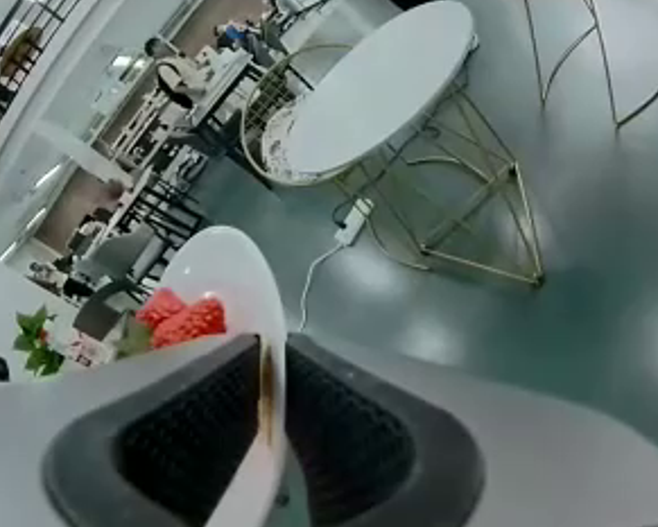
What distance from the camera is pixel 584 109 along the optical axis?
94.6 cm

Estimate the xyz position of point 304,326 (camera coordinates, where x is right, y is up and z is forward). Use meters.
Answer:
(-0.101, -0.268, 1.475)

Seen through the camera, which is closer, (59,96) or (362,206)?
(362,206)

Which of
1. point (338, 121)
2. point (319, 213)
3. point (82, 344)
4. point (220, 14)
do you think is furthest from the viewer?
point (220, 14)

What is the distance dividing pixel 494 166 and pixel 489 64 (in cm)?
62.7

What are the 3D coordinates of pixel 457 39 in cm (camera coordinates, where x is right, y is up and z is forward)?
(23.1, 36.1, 48.6)

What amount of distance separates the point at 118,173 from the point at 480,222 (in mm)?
4771

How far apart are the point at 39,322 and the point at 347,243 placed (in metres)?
1.238

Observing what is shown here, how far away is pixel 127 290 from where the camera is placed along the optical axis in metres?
2.081

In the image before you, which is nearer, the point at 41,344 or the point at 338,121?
the point at 338,121

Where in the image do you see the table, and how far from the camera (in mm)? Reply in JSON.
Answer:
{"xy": [371, 98], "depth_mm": 603}

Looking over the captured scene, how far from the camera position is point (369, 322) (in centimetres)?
124.8

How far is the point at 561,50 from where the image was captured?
1.077 m

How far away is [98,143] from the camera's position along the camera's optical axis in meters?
4.040

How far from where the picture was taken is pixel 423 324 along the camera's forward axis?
3.581ft

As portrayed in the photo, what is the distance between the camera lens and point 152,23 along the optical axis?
3.580m

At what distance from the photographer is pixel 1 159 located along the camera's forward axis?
3.387 metres

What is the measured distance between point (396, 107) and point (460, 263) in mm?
692
